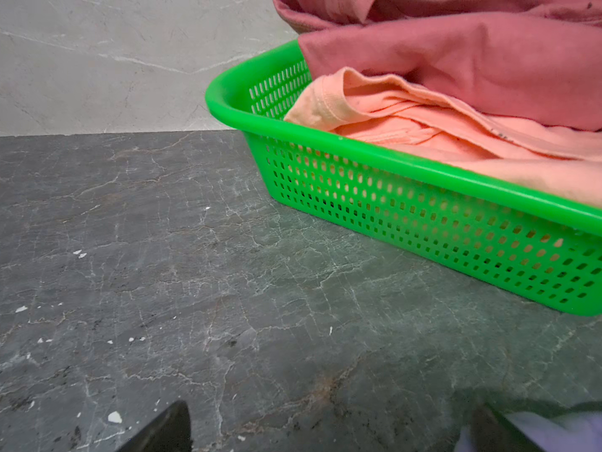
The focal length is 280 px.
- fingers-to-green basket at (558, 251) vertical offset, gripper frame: 1.3 centimetres up
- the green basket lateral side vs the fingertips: right
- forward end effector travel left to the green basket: 8.6 centimetres
